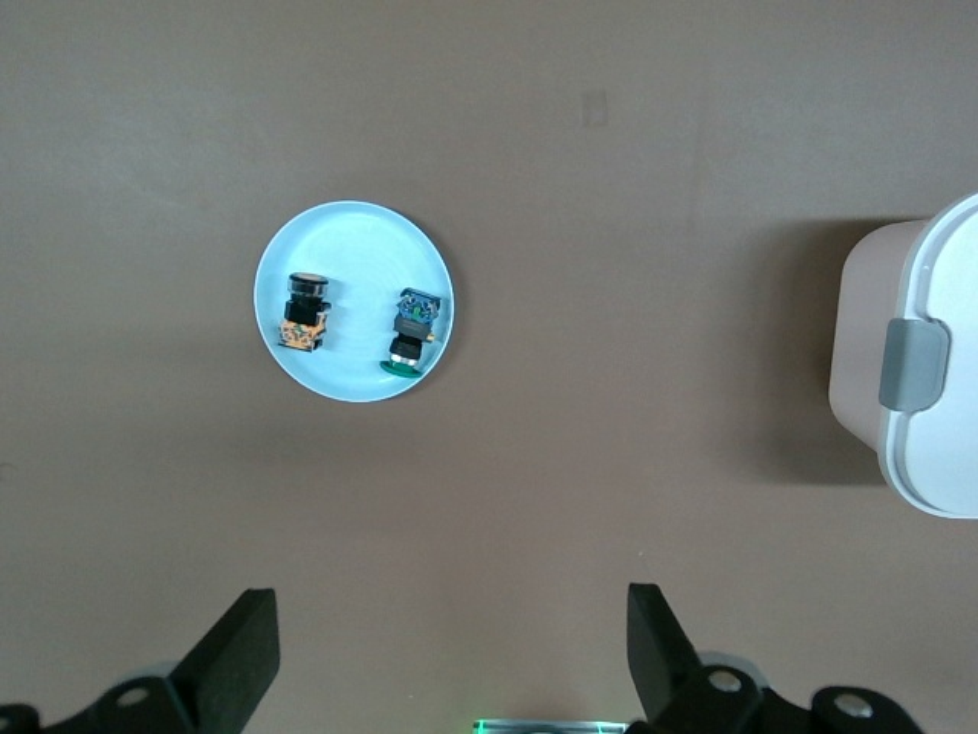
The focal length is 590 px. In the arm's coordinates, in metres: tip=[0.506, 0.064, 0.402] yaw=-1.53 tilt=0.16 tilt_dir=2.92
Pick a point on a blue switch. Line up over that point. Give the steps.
Blue switch: at (411, 329)
Spot straight below the gripper: (500, 336)
Offset right in the picture ≈ -0.079 m
Offset up in the picture ≈ 0.013 m
Picture right, in the arm's axes = (cos(yaw), sin(yaw)) = (cos(-1.53), sin(-1.53)) = (0.041, -0.999)
Picture up, in the arm's axes = (-sin(yaw), cos(yaw)) = (0.999, 0.041)
Move = offset right × picture right + offset up × picture up = -0.079 × (0.041, -0.999) + 0.013 × (0.999, 0.041) = (0.010, 0.079) m
New position = tip + move = (0.506, 0.064) + (0.010, 0.079) = (0.516, 0.143) m
Distance to move = √(0.010² + 0.079²) = 0.080 m
Lined up before moving (within 0.02 m)? 0.080 ≥ 0.02, so no
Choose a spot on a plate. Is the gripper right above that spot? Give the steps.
Plate: at (356, 246)
Spot straight below the gripper: (500, 336)
Offset right in the picture ≈ -0.132 m
Offset up in the picture ≈ 0.085 m
Picture right, in the arm's axes = (cos(yaw), sin(yaw)) = (cos(-1.53), sin(-1.53)) = (0.041, -0.999)
Picture up, in the arm's axes = (-sin(yaw), cos(yaw)) = (0.999, 0.041)
Move = offset right × picture right + offset up × picture up = -0.132 × (0.041, -0.999) + 0.085 × (0.999, 0.041) = (0.080, 0.135) m
New position = tip + move = (0.506, 0.064) + (0.080, 0.135) = (0.586, 0.199) m
Distance to move = √(0.080² + 0.135²) = 0.157 m
Lined up (within 0.02 m)? 0.157 ≥ 0.02, so no
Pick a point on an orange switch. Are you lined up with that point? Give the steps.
Orange switch: at (306, 311)
Spot straight below the gripper: (500, 336)
Offset right in the picture ≈ -0.175 m
Offset up in the picture ≈ 0.030 m
Picture right, in the arm's axes = (cos(yaw), sin(yaw)) = (cos(-1.53), sin(-1.53)) = (0.041, -0.999)
Picture up, in the arm's axes = (-sin(yaw), cos(yaw)) = (0.999, 0.041)
Move = offset right × picture right + offset up × picture up = -0.175 × (0.041, -0.999) + 0.030 × (0.999, 0.041) = (0.023, 0.176) m
New position = tip + move = (0.506, 0.064) + (0.023, 0.176) = (0.529, 0.240) m
Distance to move = √(0.023² + 0.176²) = 0.177 m
Lined up (within 0.02 m)? 0.177 ≥ 0.02, so no
